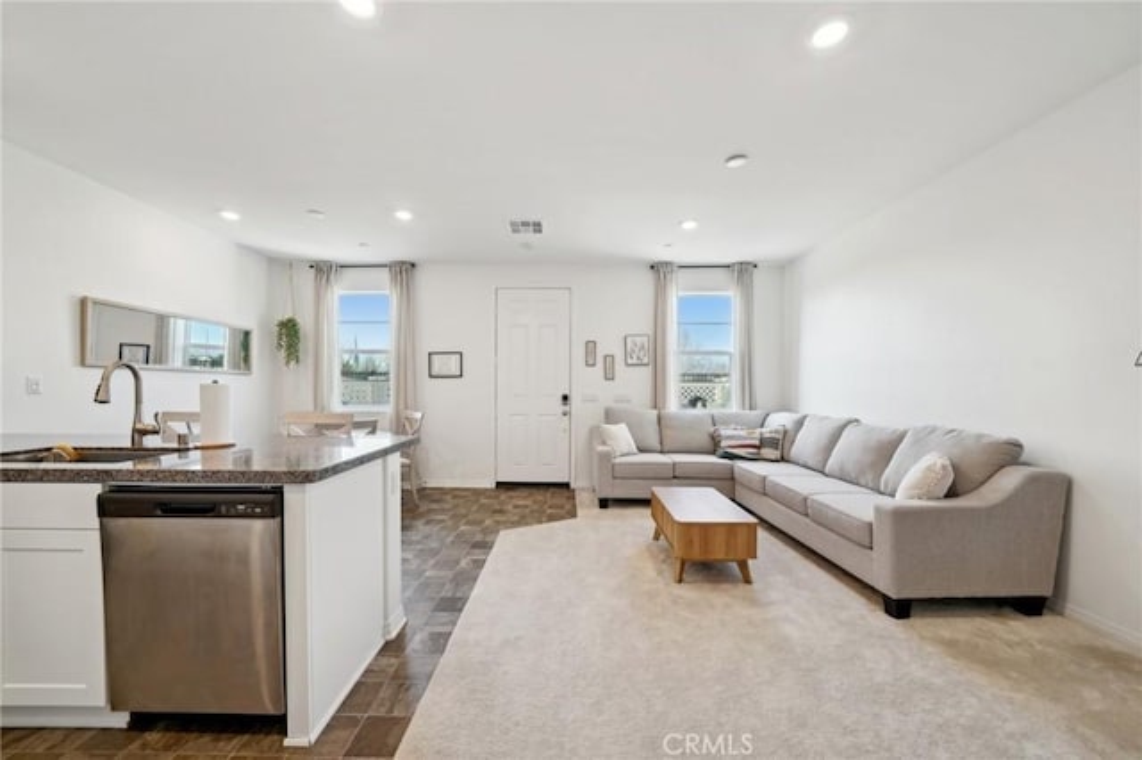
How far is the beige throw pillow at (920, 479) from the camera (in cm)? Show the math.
Edge pixels: (899, 482), (953, 482)
Physical span ≈ 30.5 cm
Span in the image = 953 - 899 = 54 px
Focal length ≈ 440 px
Depth = focal length · physical span / span in the image = 440 · 30.5 / 54 = 248.5 cm
